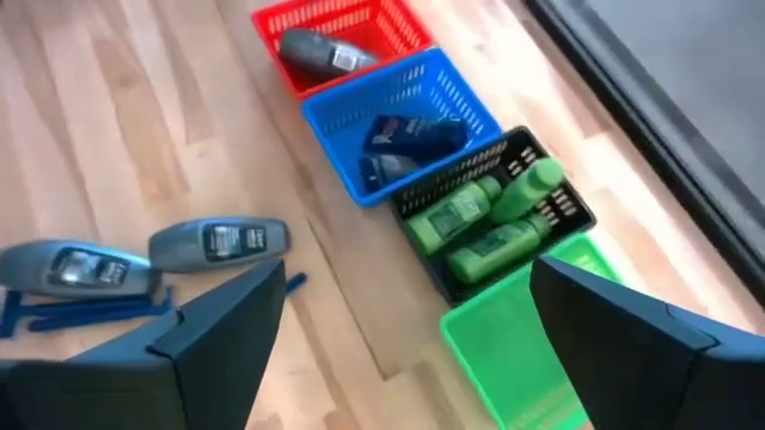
Operator: Where would you grab the black tray at x=556, y=209, its right or left side, to pull it out toward the nearest side edge of the image? Return JSON.
Robot: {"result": "right"}
Operator: To place a caption next to the grey tube outside the gap between the grey tube and the gripper, should it sit to the left or right of the grey tube? Return JSON.
Robot: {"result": "left"}
Operator: Should the camera pan left to bring the black tray at x=556, y=209 to the centre of the shot? Return JSON.
Robot: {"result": "no"}
